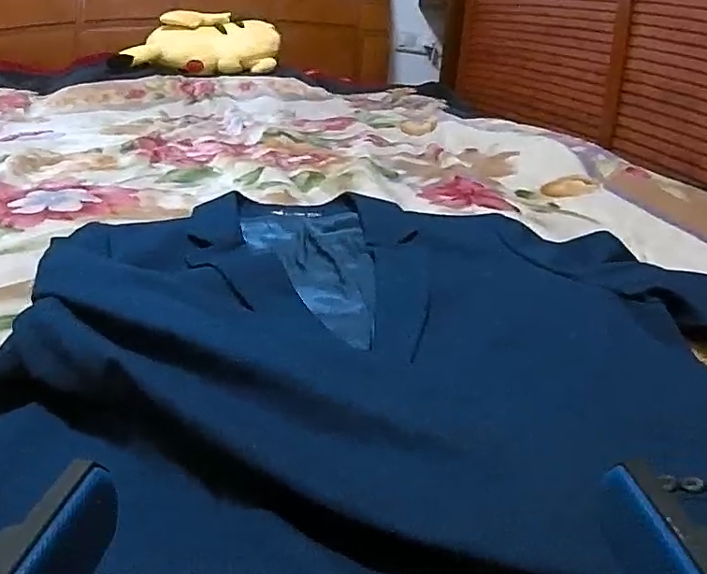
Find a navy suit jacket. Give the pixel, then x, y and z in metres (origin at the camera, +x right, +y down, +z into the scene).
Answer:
(276,427), at (-0.031, 0.057, 0.228)

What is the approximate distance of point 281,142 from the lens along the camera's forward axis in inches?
35.32

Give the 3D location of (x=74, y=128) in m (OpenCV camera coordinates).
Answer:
(-0.504, -0.291, 0.935)

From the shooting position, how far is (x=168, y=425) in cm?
22.8

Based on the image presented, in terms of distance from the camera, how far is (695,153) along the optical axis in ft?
2.741

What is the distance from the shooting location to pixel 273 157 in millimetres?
792

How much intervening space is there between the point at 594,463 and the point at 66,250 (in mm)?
356

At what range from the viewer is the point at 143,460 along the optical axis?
0.225 metres

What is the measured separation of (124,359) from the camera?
0.790ft

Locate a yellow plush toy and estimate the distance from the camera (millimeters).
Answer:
(208, 45), 1374 millimeters

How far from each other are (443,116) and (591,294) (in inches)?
37.35

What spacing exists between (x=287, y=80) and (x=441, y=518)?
1361 mm

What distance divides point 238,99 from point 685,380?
3.842ft

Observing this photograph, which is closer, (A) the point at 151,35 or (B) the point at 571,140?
(B) the point at 571,140

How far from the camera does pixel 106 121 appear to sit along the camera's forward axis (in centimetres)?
100.5

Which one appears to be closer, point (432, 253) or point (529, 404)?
point (529, 404)

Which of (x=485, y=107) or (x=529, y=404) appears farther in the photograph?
(x=485, y=107)

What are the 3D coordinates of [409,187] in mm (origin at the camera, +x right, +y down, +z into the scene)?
(68, -123, 703)

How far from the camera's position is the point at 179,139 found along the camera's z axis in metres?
0.888
